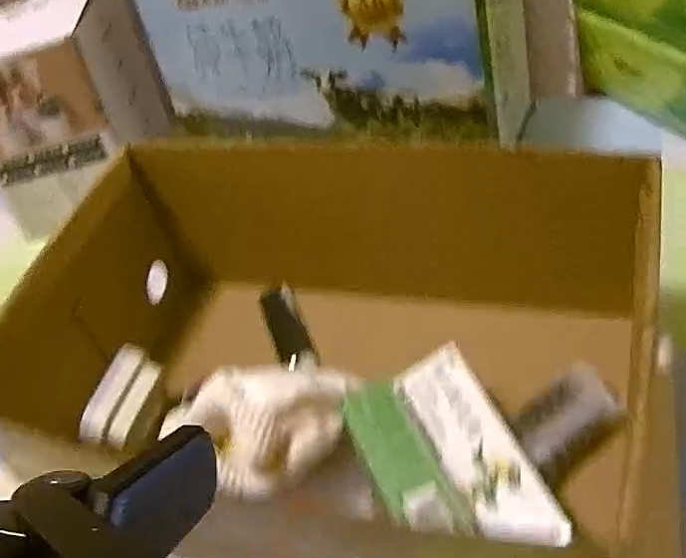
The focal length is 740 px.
Which has the larger distance to the camera, the point at x=327, y=410 or the point at x=205, y=319?
(A) the point at x=205, y=319
(B) the point at x=327, y=410
(A)
Report the depth value at the point at x=586, y=511.
(A) 36.1 centimetres
(B) 124.2 centimetres
(C) 82.3 centimetres
(D) 54.5 centimetres
(A)
I want to know how far the point at x=7, y=23 is from the camera.
(A) 39.6 centimetres
(B) 56.3 centimetres
(C) 27.9 centimetres
(B)
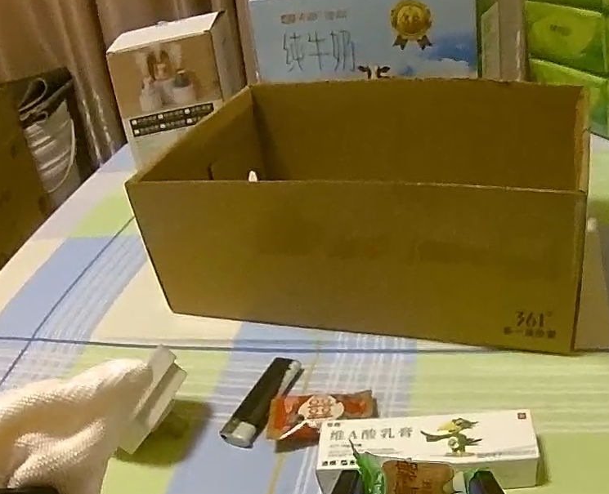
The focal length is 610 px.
Which has the larger distance to the camera, the point at x=454, y=287 or the point at x=9, y=175?
(A) the point at x=454, y=287
(B) the point at x=9, y=175
(B)
Report the depth value at the point at x=292, y=264.
(A) 161.2 centimetres
(B) 84.8 centimetres
(C) 306.6 centimetres
(D) 44.6 centimetres
(D)
I want to know how far the point at x=32, y=340 is from the camera.
(A) 93.1 centimetres
(B) 54.5 centimetres
(B)
